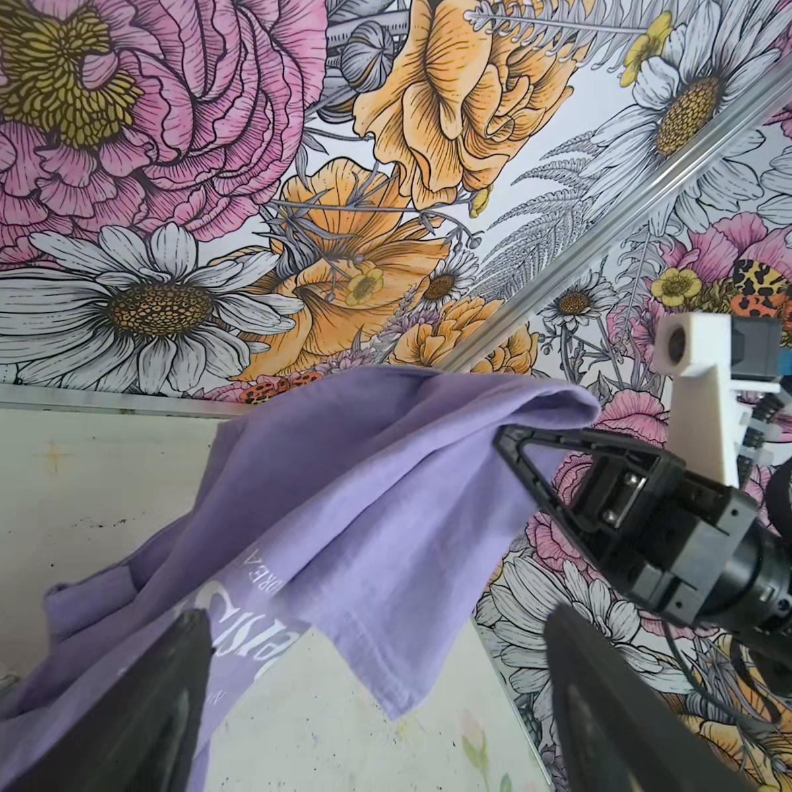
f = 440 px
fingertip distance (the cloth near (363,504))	12 centimetres
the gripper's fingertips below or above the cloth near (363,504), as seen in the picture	below
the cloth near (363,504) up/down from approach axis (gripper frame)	down: 6 centimetres
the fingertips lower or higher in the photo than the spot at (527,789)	higher
